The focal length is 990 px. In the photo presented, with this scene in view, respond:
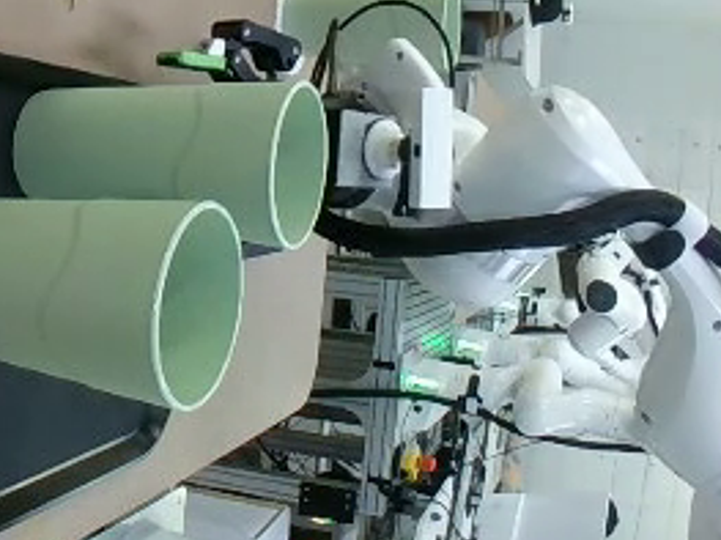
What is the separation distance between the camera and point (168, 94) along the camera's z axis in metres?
0.494

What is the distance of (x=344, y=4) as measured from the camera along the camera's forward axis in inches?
34.91

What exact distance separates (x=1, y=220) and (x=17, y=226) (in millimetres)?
11

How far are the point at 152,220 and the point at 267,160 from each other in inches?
3.93

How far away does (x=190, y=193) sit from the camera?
47.4cm

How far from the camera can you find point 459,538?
113.75 inches

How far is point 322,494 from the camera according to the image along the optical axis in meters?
2.857

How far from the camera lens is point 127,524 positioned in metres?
1.004

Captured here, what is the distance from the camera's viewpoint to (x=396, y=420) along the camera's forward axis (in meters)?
2.434

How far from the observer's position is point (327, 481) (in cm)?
278.0

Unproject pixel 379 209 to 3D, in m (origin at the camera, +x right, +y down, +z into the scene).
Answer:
(0.013, -0.040, 0.663)

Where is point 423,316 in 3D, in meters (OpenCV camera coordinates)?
(0.170, 0.125, 2.666)

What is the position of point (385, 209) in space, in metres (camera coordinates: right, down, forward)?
(0.017, -0.040, 0.664)

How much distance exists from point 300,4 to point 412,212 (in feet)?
1.126

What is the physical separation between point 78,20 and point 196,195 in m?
0.178

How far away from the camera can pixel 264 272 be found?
944 millimetres
